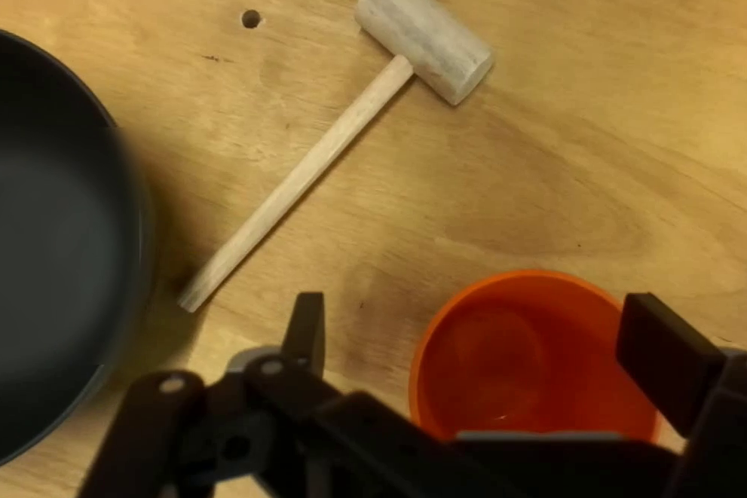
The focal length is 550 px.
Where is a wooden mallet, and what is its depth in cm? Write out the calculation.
Location: (442, 53)
Opposite edges: (186, 308), (444, 9)
Size in the image = sqrt((444 - 186)**2 + (308 - 9)**2) = 395 px
Actual size ~ 17.6 cm
Distance = focal length * actual size / size in the image = 550 * 17.6 / 395 = 24.5 cm
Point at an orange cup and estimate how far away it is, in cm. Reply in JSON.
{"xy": [515, 369], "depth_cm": 24.9}
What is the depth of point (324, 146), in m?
0.25
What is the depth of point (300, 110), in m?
0.27
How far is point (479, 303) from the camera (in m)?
0.24
